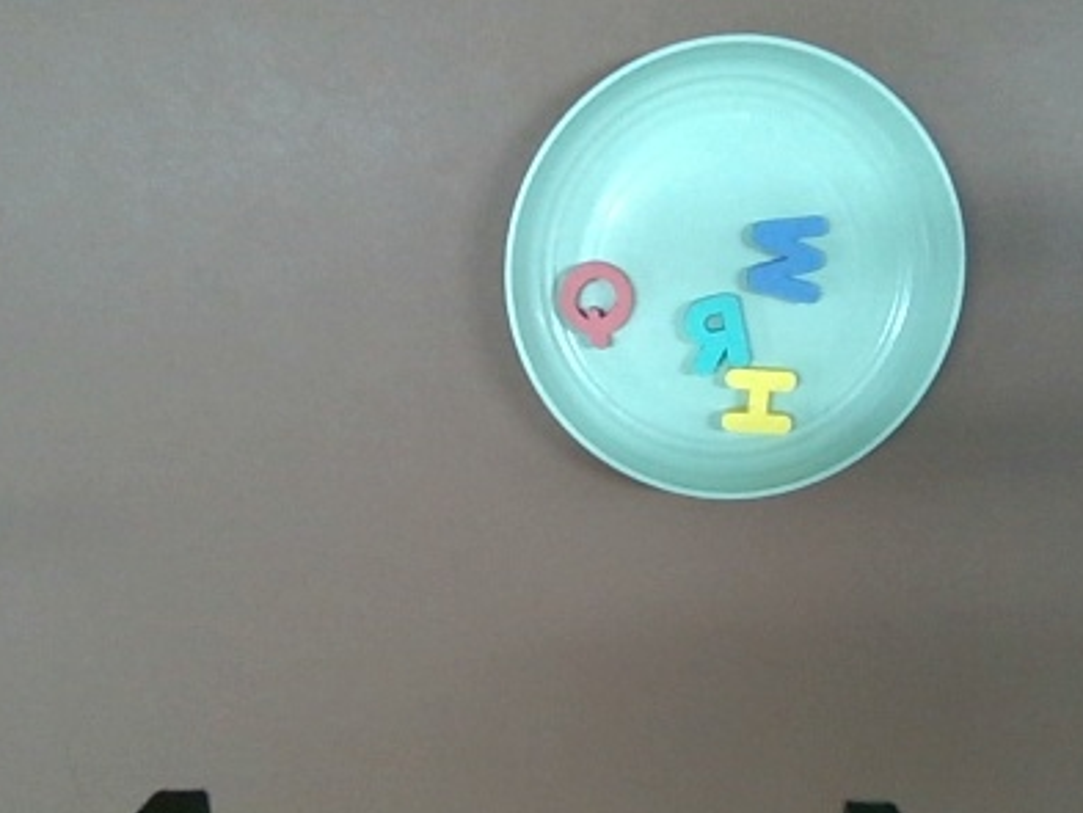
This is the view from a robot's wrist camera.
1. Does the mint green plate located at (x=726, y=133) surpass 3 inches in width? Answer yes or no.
yes
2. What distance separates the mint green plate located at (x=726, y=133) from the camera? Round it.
18 inches
